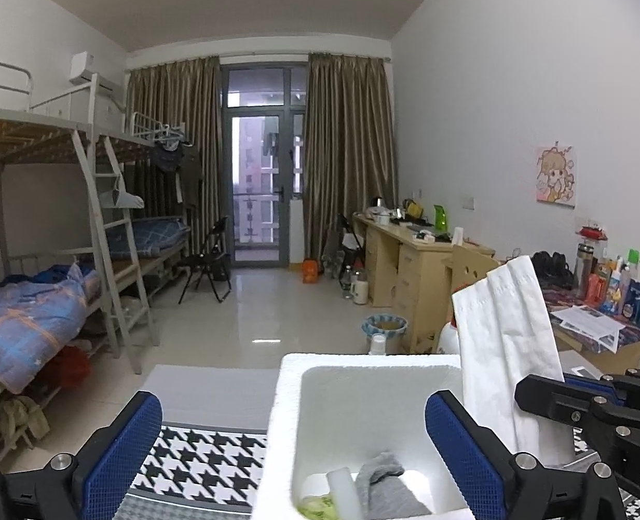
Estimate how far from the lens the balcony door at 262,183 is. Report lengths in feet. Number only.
12.7
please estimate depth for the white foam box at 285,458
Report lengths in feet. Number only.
0.5
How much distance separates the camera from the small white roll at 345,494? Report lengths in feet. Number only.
0.7
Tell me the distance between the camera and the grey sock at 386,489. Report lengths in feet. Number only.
0.7
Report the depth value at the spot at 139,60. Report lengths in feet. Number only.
10.3
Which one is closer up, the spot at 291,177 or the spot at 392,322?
spot at 392,322
